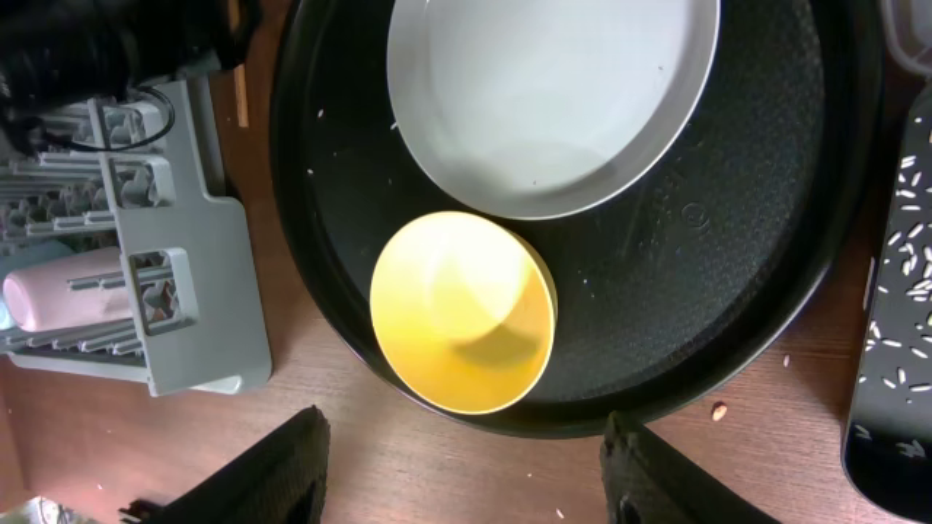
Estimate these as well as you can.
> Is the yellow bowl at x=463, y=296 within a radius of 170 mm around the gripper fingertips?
No
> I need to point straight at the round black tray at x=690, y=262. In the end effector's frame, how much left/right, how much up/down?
It's 12.2 cm right and 3.5 cm down.
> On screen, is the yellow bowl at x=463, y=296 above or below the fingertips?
The yellow bowl at x=463, y=296 appears above the fingertips in the picture.
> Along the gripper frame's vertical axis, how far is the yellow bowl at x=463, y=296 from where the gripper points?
It's 8.3 cm down.
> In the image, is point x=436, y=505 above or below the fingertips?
Point x=436, y=505 appears below the fingertips in the image.
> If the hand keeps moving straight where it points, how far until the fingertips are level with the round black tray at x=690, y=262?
15.9 cm or so.
